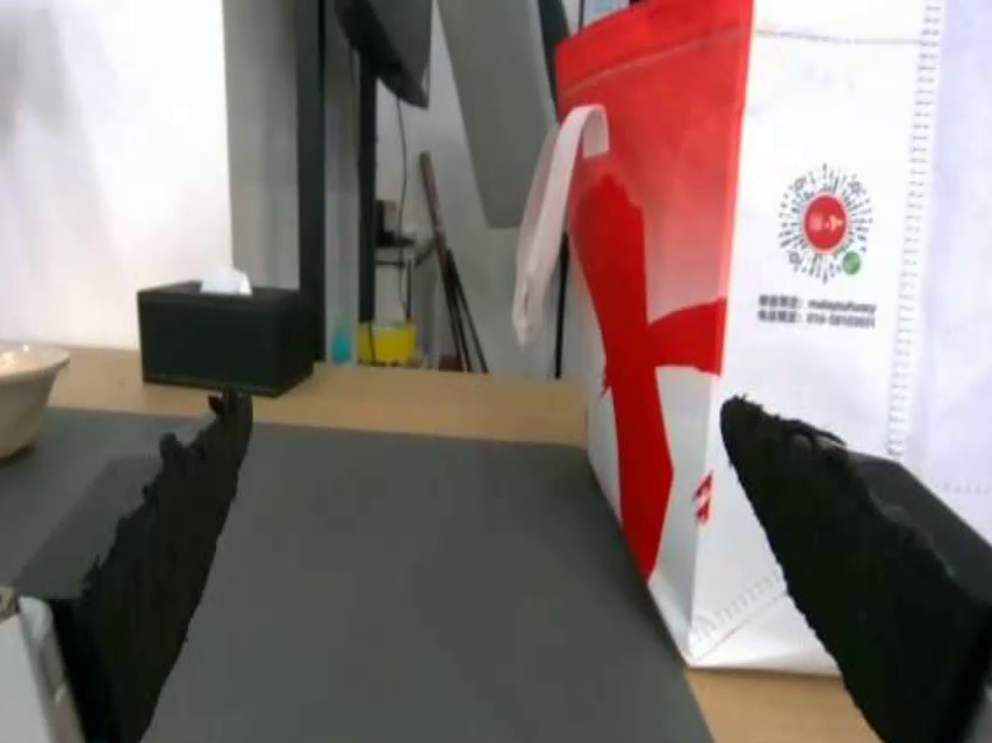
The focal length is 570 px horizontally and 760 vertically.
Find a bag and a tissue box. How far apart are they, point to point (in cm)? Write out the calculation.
Bag: at (735, 167), depth ≈ 30.0 cm
Tissue box: at (243, 341), depth ≈ 72.1 cm
Difference in the image plane ≈ 41.0 cm
Depth difference = 72.1 - 30.0 = 42.1 cm
Straight-line distance = √(difference in the image plane² + depth difference²) = √(41.0² + 42.1²) = 58.8 cm
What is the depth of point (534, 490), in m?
0.54
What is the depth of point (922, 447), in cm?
30.1
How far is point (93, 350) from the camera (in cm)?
89.6
